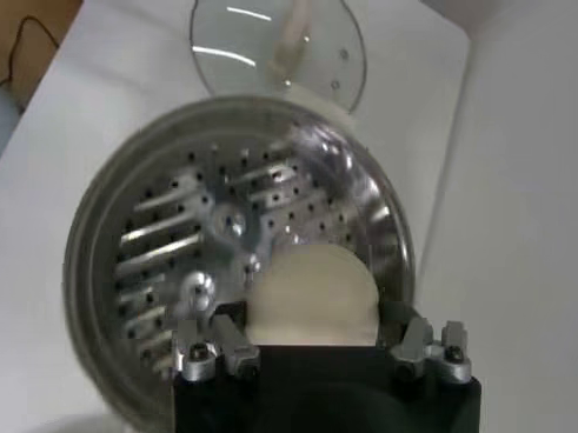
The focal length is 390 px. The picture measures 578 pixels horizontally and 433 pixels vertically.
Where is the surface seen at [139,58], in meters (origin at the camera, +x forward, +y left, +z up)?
(0.529, 0.204, 0.216)

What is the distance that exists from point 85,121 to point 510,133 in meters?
0.595

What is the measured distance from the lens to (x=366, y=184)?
1.254 ft

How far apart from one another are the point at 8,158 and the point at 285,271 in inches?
16.51

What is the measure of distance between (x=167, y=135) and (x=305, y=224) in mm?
164

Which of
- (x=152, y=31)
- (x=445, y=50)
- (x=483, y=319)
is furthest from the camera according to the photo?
(x=445, y=50)

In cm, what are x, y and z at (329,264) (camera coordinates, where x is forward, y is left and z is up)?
(23.6, -2.5, -2.9)

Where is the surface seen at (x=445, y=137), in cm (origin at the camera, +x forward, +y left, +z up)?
(67.6, -27.7, 14.0)

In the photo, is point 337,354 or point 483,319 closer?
point 337,354

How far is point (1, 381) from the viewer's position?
43.2cm

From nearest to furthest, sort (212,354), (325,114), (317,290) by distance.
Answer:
(212,354)
(317,290)
(325,114)

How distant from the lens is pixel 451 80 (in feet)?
2.292

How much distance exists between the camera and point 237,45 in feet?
1.875

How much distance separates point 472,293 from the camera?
513mm

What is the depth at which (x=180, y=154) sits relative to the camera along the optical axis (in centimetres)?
38.1

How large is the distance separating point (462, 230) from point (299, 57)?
36.2 cm

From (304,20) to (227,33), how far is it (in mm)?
116

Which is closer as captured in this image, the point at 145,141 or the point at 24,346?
the point at 145,141

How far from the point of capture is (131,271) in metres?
0.352

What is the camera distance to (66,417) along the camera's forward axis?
446 millimetres

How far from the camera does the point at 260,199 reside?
1.312 ft

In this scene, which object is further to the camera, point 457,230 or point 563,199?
point 457,230

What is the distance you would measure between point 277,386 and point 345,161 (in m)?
0.281
